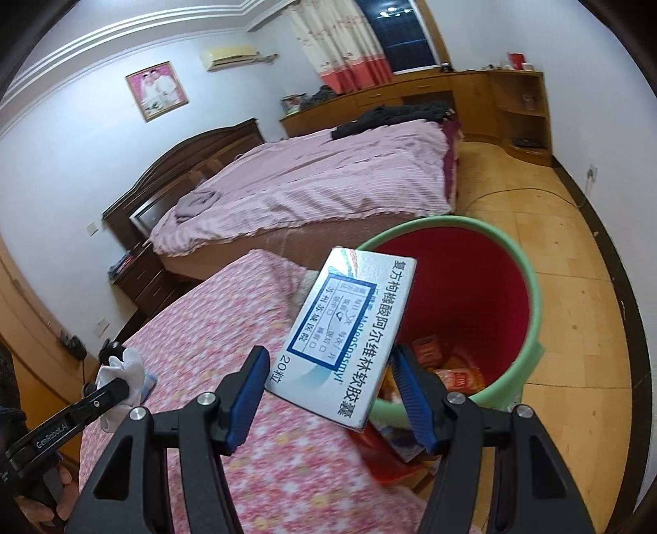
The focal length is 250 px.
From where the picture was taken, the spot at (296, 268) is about 22.5 inches away.
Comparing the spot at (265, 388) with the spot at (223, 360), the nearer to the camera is the spot at (265, 388).
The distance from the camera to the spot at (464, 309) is 13.7 inches.
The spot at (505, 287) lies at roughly 9.6 inches from the camera.
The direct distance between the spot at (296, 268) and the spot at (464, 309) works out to 14.5 inches.
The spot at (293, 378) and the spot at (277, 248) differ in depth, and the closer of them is the spot at (293, 378).
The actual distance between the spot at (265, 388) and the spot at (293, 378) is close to 0.6 inches.
